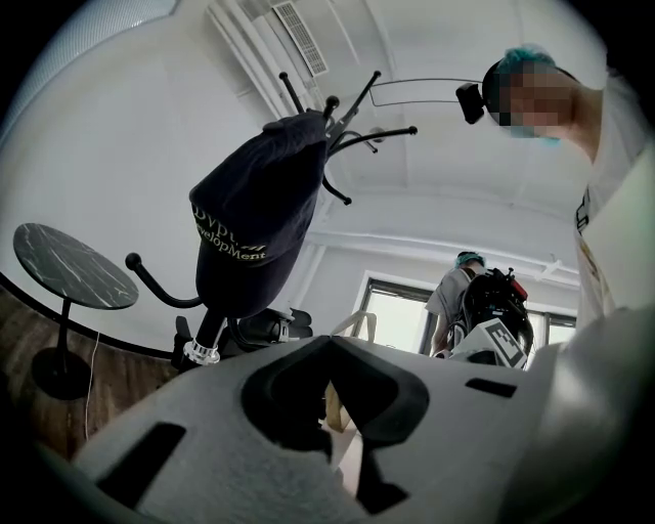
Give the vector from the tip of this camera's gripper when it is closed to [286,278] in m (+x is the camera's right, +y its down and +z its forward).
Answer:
(-0.063, -0.030, 0.091)

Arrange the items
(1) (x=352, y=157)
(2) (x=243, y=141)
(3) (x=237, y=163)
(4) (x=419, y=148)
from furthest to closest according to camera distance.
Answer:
(1) (x=352, y=157)
(4) (x=419, y=148)
(2) (x=243, y=141)
(3) (x=237, y=163)

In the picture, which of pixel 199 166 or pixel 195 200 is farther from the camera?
pixel 199 166

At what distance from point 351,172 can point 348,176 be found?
9.2 centimetres

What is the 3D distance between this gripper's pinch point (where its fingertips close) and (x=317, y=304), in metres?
1.872

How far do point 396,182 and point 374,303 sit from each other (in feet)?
6.238

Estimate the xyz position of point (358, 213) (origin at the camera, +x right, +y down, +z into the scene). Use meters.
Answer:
(0.472, -0.722, 2.252)

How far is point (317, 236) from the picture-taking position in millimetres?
2012

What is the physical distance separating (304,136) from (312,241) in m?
2.069

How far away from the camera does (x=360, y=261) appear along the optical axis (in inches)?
80.10

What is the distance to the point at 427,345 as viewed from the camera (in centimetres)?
150.7

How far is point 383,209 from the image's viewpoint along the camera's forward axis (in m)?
2.157

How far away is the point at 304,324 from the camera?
4.872 feet

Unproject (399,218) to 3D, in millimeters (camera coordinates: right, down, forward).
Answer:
(1002, -592, 1992)

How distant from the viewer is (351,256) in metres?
2.100

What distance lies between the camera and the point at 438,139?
4.493 ft

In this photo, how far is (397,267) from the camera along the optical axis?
1857 millimetres

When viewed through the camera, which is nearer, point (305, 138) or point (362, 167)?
point (305, 138)

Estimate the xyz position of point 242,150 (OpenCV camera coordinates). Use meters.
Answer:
(-0.058, -0.074, 0.083)

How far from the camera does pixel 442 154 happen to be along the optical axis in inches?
58.67

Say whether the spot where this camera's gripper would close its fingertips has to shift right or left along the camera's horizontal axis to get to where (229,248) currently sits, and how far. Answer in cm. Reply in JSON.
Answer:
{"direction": "left", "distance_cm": 9.3}

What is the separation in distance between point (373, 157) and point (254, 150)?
2529 mm

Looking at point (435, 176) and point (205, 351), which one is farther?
point (435, 176)

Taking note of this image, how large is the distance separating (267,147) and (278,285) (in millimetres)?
151

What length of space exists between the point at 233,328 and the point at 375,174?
270.7 centimetres

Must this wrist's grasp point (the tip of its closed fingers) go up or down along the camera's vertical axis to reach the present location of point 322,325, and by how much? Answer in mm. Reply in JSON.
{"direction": "down", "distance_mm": 730}

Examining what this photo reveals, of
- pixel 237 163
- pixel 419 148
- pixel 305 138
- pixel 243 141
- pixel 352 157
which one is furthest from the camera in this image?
pixel 352 157
